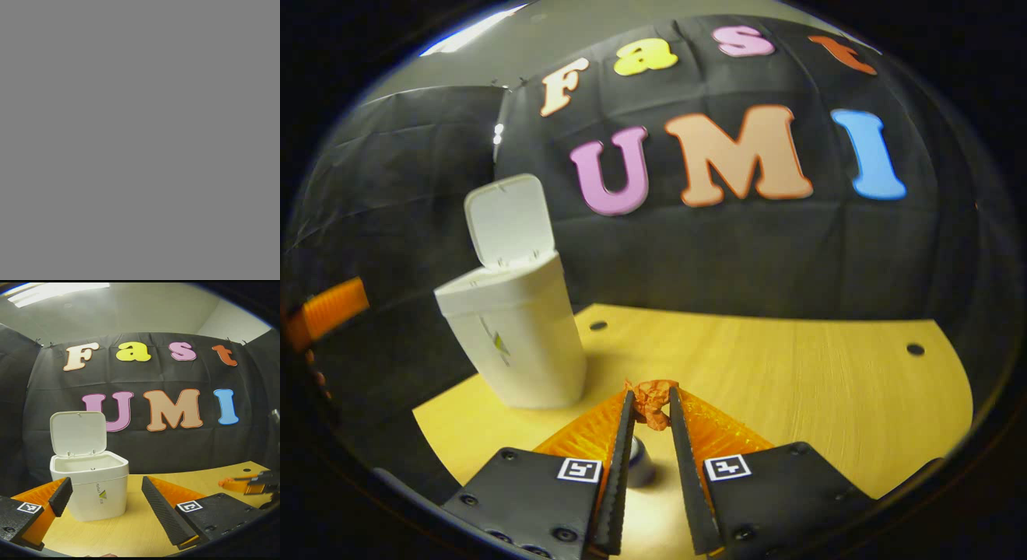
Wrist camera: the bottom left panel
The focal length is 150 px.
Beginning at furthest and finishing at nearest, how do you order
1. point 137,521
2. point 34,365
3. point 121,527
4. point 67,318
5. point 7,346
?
1. point 67,318
2. point 34,365
3. point 7,346
4. point 137,521
5. point 121,527

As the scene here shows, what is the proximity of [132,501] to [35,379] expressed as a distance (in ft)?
3.585

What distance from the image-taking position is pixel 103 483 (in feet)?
1.014

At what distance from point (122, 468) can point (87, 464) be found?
0.197 metres

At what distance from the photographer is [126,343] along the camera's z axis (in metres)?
0.900

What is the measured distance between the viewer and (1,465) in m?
0.475

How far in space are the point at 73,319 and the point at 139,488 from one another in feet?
6.745

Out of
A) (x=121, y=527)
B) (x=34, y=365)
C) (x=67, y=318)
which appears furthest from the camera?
(x=67, y=318)

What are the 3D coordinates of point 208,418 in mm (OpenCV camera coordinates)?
(426, -9, 801)

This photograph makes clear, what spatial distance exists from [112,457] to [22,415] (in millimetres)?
774

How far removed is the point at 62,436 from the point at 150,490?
1.291 feet

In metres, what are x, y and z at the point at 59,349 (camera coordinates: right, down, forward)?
(-0.617, -0.669, 0.882)

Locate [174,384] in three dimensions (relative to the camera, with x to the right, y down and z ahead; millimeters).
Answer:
(213, -241, 819)

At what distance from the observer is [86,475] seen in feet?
0.932

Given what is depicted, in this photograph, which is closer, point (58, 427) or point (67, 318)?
point (58, 427)

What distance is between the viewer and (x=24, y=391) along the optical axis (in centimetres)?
72.8

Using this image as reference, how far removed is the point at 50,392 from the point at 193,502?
1.022 metres

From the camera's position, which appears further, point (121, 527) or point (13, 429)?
point (13, 429)

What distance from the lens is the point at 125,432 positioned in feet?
2.700

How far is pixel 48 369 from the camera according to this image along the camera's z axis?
836mm

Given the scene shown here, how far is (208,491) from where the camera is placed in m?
0.539

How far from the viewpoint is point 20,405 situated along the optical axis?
0.691 meters

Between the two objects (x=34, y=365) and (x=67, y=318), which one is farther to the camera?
(x=67, y=318)
